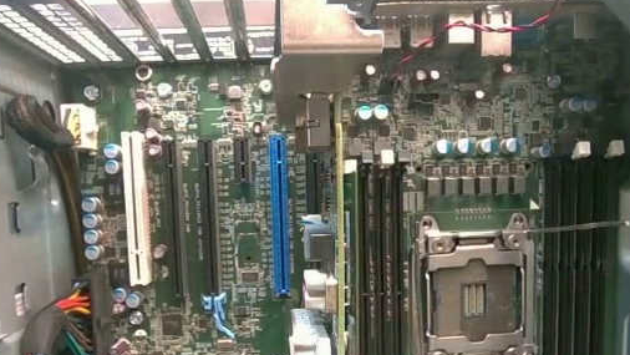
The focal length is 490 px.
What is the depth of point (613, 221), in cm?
29.6
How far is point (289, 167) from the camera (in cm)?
28.6
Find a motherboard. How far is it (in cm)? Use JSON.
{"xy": [479, 325], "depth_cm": 29.7}
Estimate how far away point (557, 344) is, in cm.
30.1
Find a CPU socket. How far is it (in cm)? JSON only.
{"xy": [471, 282], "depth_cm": 29.5}
